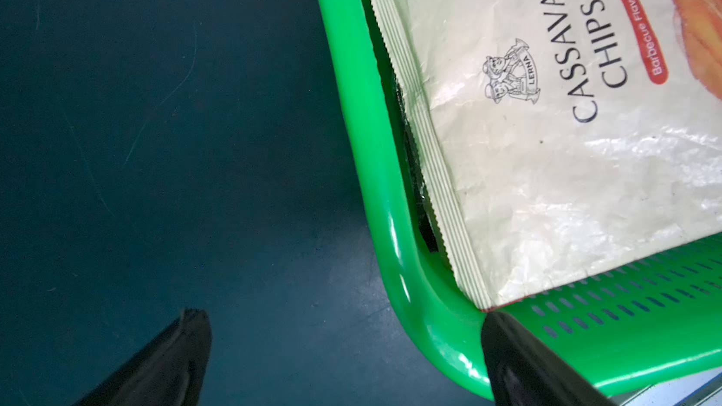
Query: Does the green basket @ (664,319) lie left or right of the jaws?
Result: Right!
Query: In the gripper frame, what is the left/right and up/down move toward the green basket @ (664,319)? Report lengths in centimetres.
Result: 13.6 cm to the right, 2.4 cm down.
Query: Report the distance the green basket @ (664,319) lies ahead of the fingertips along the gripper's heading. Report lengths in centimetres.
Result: 2.1 cm.
